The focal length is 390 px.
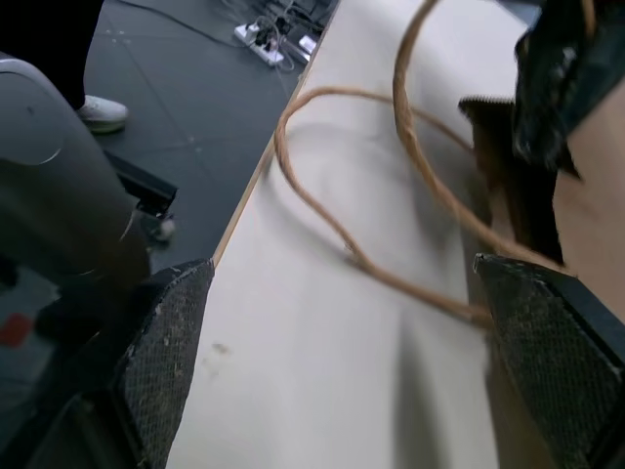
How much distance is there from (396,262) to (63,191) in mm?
238

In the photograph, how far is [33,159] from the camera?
0.787ft

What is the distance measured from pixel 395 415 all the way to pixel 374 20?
0.846 feet

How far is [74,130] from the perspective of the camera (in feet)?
0.887

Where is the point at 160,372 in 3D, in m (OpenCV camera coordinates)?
(-0.026, 0.025, 0.068)

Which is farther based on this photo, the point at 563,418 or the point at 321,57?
the point at 321,57

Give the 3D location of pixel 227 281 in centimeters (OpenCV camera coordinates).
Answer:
(-2.5, 1.5, 11.8)

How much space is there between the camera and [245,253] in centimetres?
12.7

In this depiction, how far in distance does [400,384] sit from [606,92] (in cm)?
11.5

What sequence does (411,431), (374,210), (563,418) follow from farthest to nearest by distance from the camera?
(374,210) > (411,431) > (563,418)

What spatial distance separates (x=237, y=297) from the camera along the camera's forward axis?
11.7 cm

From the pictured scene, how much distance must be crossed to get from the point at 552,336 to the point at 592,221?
98mm

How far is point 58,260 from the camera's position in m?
0.303

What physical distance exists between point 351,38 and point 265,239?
0.554 feet

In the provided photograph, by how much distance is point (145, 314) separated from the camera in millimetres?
67

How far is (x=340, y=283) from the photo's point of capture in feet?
0.454

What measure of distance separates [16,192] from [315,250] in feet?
0.704

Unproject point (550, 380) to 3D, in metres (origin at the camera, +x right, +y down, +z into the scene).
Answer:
(0.046, 0.028, 0.072)

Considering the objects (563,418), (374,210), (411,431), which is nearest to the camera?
(563,418)

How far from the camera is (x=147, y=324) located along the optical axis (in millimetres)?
65

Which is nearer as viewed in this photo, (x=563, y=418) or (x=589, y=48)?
(x=563, y=418)

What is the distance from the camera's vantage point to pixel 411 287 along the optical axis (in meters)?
0.150
